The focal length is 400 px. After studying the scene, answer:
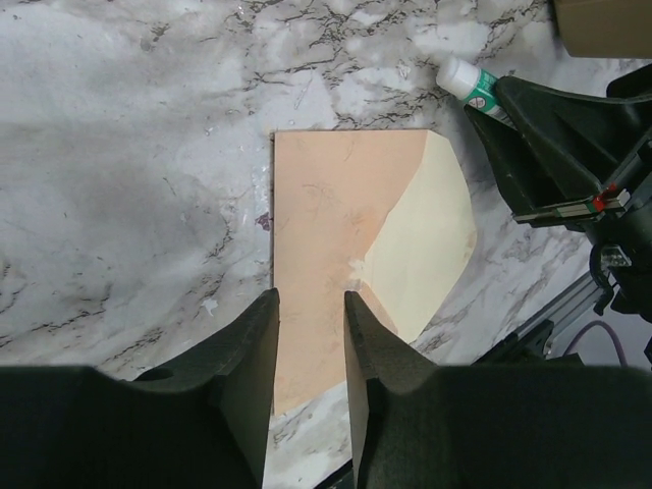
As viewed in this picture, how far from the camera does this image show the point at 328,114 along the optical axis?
0.195 metres

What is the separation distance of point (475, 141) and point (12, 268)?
27.6cm

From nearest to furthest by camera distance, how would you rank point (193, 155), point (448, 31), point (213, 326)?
point (193, 155) → point (213, 326) → point (448, 31)

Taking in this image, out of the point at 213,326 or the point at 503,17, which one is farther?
the point at 503,17

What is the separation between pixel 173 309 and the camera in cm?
17.2

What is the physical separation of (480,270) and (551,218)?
0.360 ft

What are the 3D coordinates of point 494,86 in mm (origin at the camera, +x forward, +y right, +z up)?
(223, 93, 92)

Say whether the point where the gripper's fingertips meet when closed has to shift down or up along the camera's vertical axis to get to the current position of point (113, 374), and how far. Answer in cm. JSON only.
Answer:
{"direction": "down", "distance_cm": 3.3}

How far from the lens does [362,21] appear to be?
7.53 inches

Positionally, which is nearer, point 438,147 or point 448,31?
point 448,31

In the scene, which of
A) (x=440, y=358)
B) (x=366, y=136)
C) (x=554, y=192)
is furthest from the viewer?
(x=440, y=358)

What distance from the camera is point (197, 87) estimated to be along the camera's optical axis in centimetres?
15.1

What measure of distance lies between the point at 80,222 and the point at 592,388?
15.4 centimetres

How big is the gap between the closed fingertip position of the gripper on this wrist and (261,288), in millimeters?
59

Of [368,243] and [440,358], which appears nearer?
[368,243]

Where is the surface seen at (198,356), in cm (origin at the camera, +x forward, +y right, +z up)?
(8.6, -2.8, -2.3)

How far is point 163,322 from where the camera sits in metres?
0.171

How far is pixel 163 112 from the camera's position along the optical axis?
146mm

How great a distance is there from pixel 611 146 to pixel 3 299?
300mm

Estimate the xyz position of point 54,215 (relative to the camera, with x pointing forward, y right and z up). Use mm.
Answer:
(133, -93, 11)

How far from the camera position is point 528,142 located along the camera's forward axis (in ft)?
0.739

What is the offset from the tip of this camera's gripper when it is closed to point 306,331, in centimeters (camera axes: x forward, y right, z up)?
(8.0, -0.7, -2.8)

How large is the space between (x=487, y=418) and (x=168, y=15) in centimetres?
15.8

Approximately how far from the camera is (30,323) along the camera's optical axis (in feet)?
0.452

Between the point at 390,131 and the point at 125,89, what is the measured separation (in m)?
0.139

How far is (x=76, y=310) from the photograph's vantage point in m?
0.146

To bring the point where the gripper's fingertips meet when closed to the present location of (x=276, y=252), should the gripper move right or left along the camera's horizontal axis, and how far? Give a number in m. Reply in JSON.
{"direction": "left", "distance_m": 0.019}
